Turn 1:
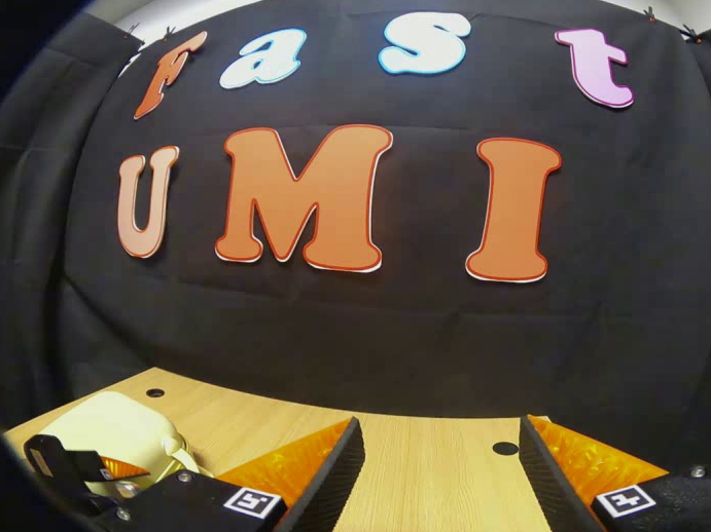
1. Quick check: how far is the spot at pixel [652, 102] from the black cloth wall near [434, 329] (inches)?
28.2 in.
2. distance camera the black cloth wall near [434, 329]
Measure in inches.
22.8 in.
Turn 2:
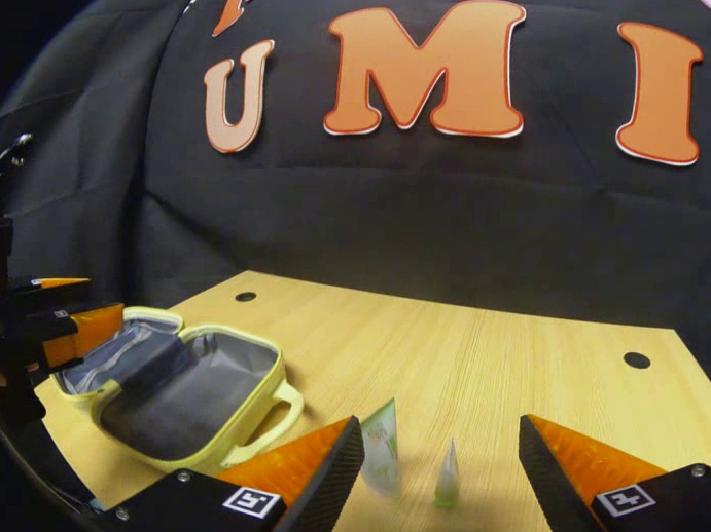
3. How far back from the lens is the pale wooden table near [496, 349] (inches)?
18.9 in.
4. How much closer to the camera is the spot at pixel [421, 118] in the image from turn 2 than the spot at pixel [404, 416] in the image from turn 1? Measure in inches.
6.4 in.
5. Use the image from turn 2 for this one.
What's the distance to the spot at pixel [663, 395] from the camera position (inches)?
11.2 in.
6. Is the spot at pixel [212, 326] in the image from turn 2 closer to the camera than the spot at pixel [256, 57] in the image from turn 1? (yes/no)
Yes.
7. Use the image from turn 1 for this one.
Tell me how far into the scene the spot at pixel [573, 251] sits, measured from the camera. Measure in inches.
19.4 in.
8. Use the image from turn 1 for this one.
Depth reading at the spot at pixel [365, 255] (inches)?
22.8 in.
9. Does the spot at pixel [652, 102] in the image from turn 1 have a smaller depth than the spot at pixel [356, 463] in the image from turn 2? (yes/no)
No.
